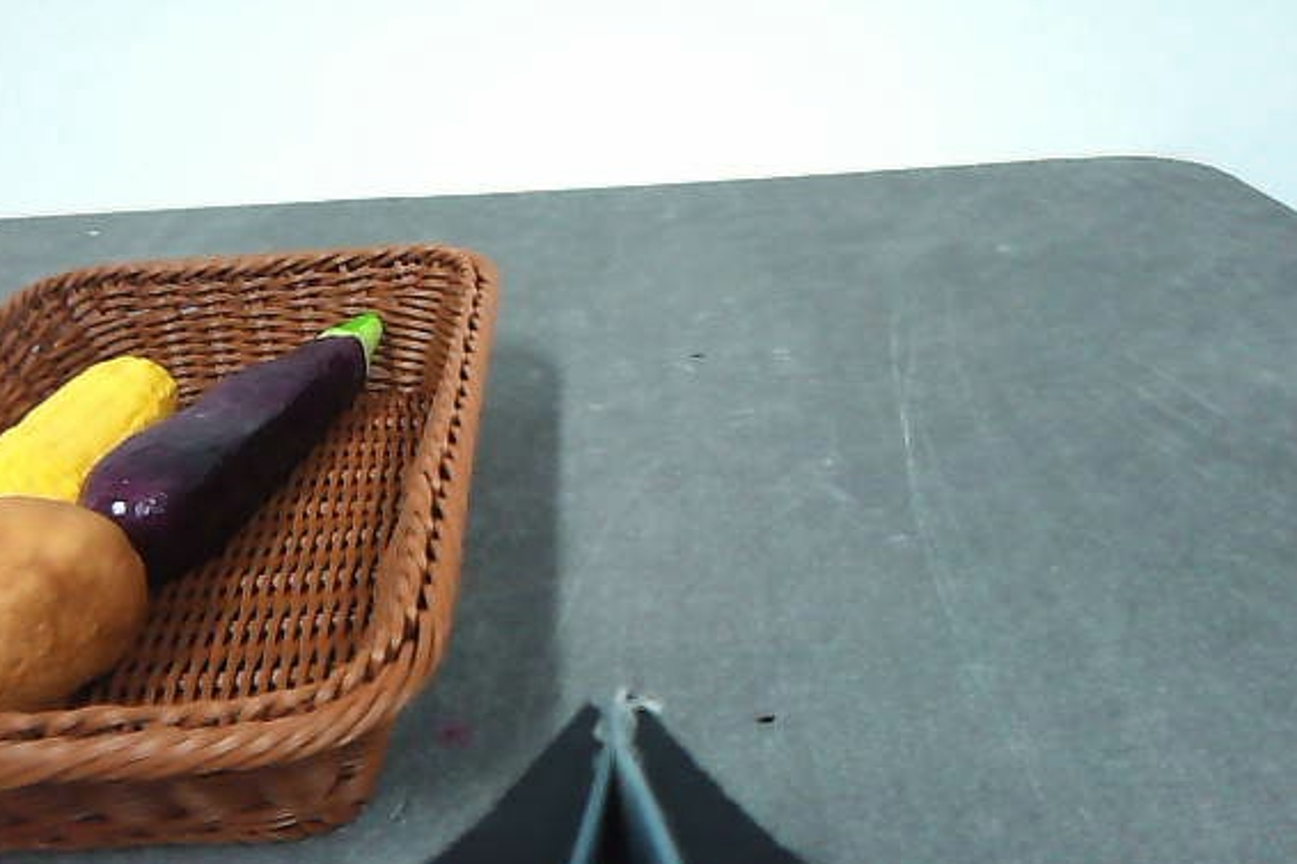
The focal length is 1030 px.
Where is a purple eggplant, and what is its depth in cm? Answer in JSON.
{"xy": [182, 484], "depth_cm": 31.4}
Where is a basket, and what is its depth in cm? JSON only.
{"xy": [237, 729], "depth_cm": 20.9}
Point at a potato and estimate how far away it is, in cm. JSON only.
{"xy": [14, 599], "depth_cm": 25.3}
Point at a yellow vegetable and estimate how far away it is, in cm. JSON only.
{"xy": [44, 459], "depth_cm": 32.0}
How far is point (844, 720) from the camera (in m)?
0.293
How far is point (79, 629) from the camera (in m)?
0.265
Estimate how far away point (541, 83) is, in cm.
66.7
